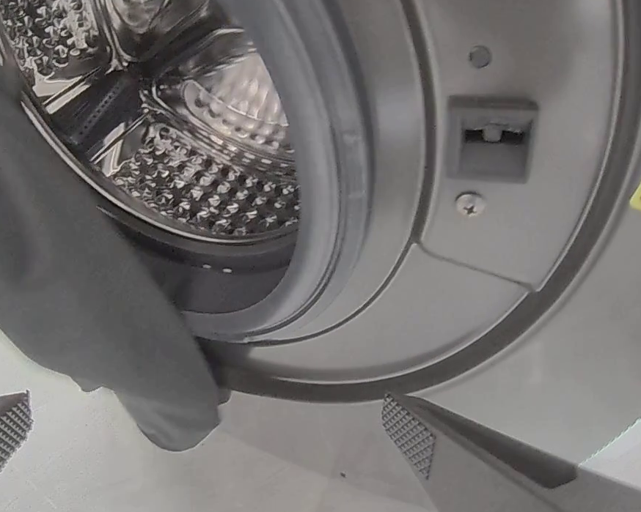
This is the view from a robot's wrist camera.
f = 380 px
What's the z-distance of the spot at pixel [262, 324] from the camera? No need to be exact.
21 centimeters from the camera.
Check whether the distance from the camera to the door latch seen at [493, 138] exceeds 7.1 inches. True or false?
false
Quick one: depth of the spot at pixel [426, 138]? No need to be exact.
The depth is 10 centimeters.
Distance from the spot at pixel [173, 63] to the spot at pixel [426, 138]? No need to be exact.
45 centimeters
